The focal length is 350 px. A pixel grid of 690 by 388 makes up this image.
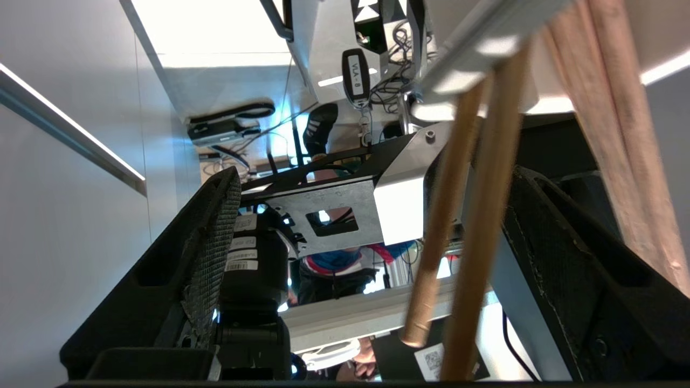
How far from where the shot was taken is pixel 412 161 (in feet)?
1.126
